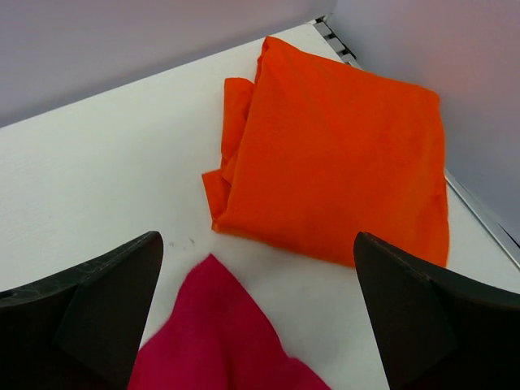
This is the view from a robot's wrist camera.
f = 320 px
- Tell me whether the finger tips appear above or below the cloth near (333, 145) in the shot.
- The finger tips appear below the cloth near (333, 145) in the shot.
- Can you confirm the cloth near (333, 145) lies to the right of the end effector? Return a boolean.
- true
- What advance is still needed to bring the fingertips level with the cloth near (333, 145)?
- Estimated 14.1 centimeters.
